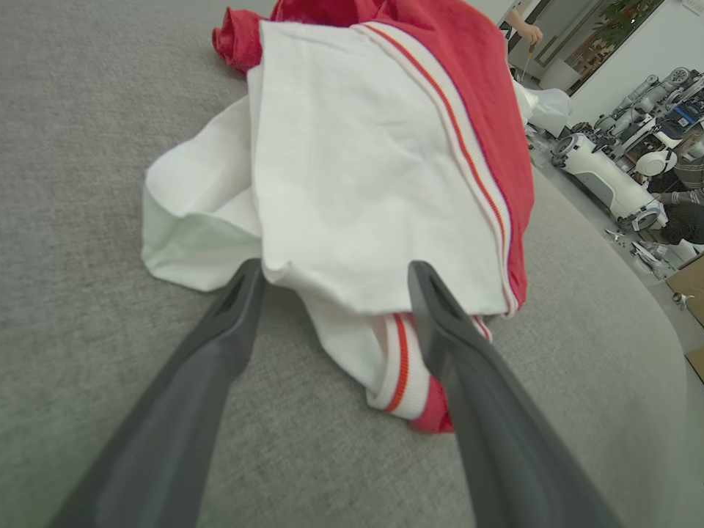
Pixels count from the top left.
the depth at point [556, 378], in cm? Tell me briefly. Roughly 19.8 centimetres.
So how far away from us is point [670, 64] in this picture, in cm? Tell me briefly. Estimated at 280.8 centimetres.
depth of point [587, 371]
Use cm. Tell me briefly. Somewhere near 22.2 centimetres.
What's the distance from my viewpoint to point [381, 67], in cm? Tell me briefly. It's about 14.4 centimetres away.
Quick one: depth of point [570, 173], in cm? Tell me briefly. 222.3 centimetres from the camera.
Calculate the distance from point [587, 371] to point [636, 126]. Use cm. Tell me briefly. About 243.2 centimetres.
